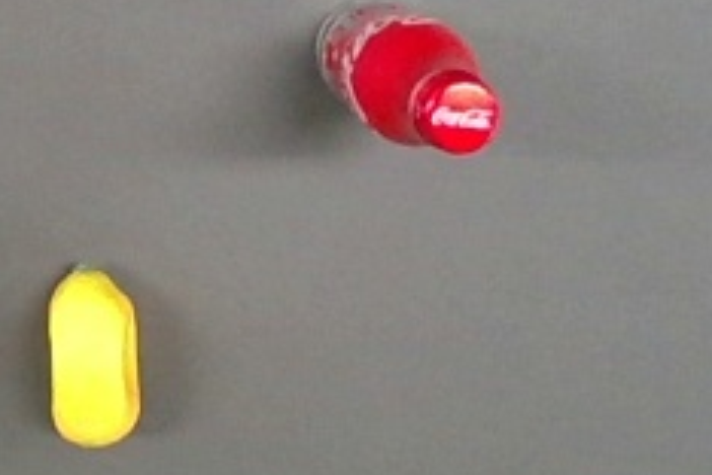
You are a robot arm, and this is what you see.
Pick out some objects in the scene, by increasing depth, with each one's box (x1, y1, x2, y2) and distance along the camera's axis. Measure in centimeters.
- red soda bottle: [316, 0, 502, 155]; 47.0 cm
- yellow object: [49, 268, 140, 448]; 57.1 cm

